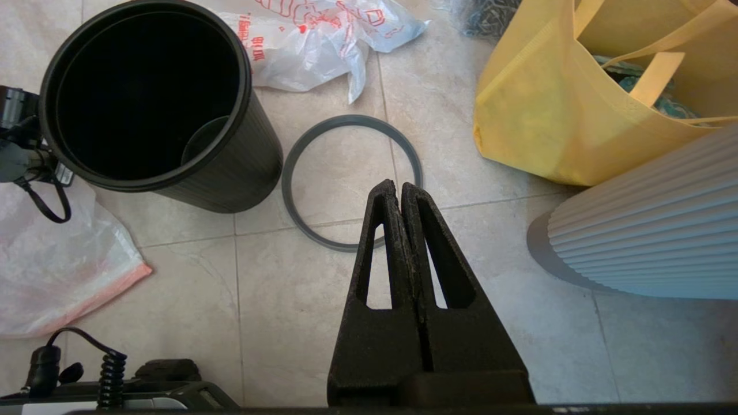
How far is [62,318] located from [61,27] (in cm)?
62.4

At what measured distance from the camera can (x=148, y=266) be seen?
65.8cm

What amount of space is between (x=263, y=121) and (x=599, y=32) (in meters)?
0.470

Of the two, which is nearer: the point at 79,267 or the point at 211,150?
the point at 211,150

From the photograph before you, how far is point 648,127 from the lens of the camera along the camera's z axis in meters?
0.372

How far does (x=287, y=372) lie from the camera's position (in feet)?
2.042

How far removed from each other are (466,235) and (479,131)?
0.192 meters

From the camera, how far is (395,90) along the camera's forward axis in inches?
28.28

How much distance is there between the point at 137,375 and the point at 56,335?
0.220m

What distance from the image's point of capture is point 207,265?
663 millimetres

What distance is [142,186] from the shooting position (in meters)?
0.415

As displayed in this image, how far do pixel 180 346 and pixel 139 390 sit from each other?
0.257 metres

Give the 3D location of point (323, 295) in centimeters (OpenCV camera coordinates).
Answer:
(-8.2, 15.0, 64.7)

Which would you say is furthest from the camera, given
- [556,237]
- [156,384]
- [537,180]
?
[537,180]

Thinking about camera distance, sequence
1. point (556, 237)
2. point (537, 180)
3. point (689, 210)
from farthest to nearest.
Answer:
point (537, 180) > point (556, 237) > point (689, 210)

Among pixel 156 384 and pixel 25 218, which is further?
pixel 25 218

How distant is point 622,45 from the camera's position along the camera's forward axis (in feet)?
1.573

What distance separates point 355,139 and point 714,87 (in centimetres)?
53.5

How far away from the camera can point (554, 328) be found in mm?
625

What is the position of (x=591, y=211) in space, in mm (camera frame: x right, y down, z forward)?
(276, 2, 456)

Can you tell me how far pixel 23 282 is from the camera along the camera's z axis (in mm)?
663

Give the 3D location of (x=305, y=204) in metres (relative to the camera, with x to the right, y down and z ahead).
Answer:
(-0.119, -0.010, 0.682)

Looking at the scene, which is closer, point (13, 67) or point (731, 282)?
point (731, 282)
